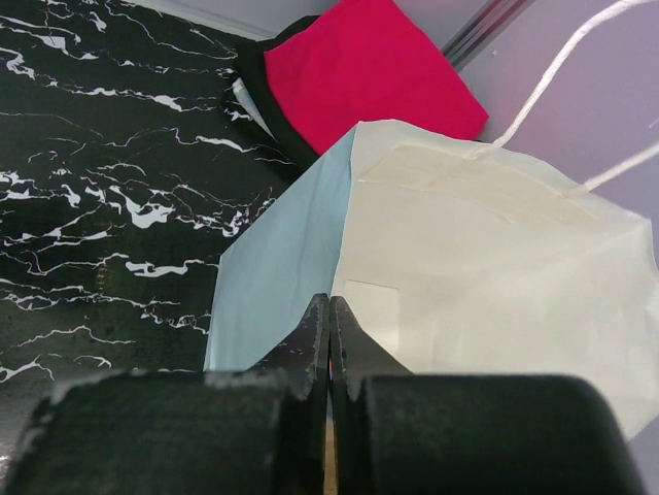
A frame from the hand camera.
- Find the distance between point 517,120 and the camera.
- Close to 50.4 cm.
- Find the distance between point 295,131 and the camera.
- Close to 43.4 cm.
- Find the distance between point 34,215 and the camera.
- Close to 33.6 cm.
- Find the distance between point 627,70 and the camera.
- Close to 39.0 cm.
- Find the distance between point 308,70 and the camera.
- Close to 44.7 cm.
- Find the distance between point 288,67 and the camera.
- Close to 43.2 cm.
